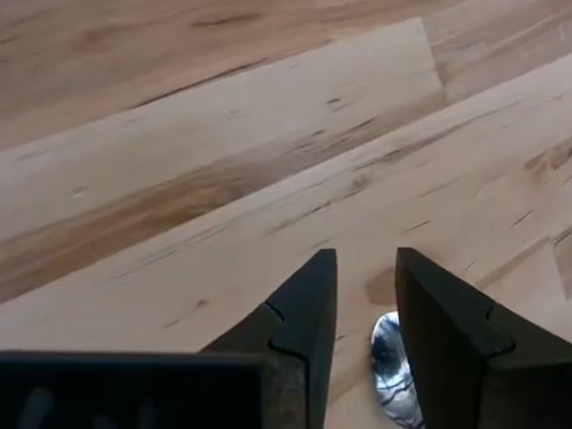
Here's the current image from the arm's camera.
How big a vertical shift, in the gripper's frame, aims the gripper at the silver spoon at (389, 364)?
(1) down 8.1 centimeters
(2) up 8.1 centimeters
=> 1
How should I move, left or right, to get my gripper in line with the silver spoon at (389, 364)?
(1) right
(2) left
=> 1
What is the remaining forward travel for the fingers to reach the silver spoon at (389, 364)?
(1) 18.0 centimeters
(2) 10.2 centimeters
(3) 5.7 centimeters
=> 3
